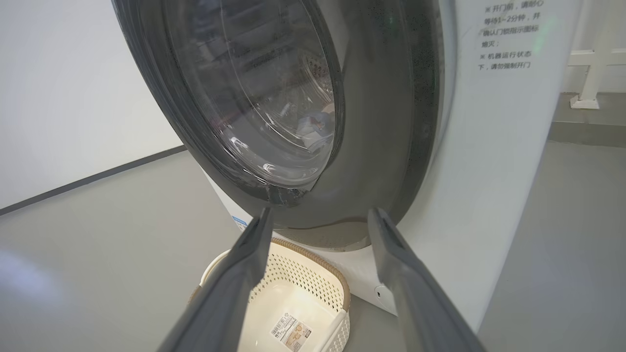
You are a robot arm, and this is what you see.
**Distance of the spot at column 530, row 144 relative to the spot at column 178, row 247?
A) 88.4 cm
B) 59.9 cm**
A

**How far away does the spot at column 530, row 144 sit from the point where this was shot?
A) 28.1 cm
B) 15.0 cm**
B

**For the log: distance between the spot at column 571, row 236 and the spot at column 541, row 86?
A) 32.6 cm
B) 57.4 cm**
B

